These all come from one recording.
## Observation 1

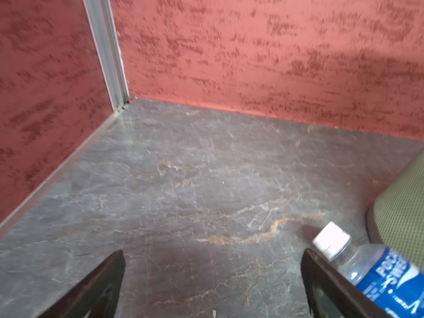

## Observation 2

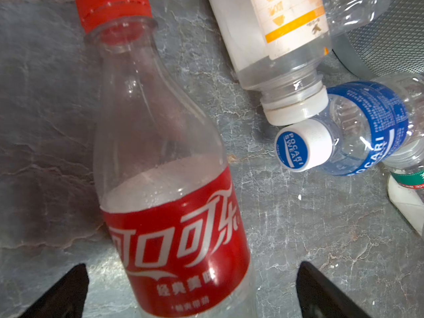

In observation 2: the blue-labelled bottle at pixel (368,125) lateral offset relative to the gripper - Right by 115 mm
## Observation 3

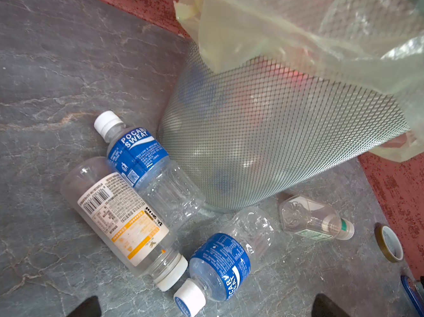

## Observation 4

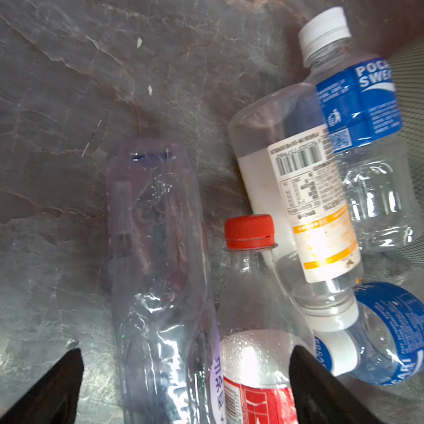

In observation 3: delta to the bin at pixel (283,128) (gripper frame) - Right by 70 mm, up by 45 mm, forward by 126 mm
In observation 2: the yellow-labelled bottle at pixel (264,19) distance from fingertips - 123 mm
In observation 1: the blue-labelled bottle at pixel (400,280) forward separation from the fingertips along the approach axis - 22 mm
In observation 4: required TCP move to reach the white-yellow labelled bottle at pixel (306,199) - Right by 72 mm, up by 32 mm, forward by 73 mm
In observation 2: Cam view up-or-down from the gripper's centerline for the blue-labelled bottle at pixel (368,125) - Up
